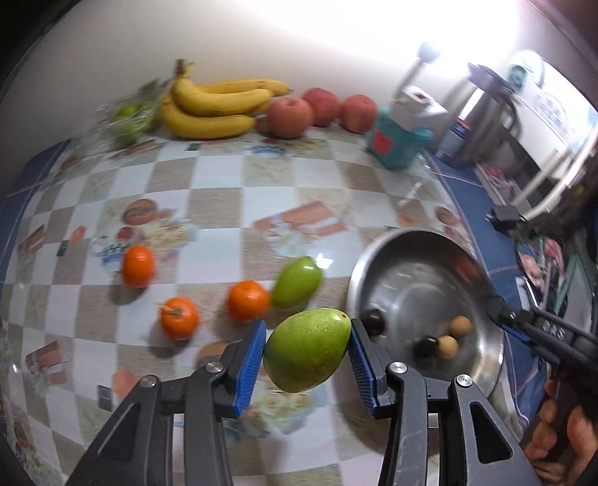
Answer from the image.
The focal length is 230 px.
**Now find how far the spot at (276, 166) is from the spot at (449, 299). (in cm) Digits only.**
29.1

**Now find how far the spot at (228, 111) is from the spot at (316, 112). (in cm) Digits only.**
15.3

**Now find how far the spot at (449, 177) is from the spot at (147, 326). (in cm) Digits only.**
56.3

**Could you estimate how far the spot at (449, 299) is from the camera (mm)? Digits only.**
254

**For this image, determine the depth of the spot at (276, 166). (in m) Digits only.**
0.293

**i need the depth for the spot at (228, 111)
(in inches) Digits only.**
10.9

